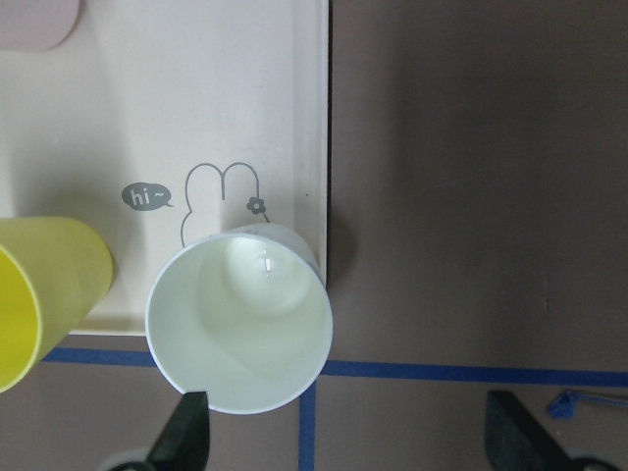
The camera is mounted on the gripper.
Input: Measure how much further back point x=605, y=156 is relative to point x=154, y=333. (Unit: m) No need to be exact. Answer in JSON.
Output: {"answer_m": 0.06}
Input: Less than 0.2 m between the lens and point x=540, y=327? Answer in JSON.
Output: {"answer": false}
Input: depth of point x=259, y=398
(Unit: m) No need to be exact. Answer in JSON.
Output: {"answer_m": 0.20}
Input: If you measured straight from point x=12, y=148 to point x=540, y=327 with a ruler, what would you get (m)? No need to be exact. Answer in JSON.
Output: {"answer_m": 0.32}
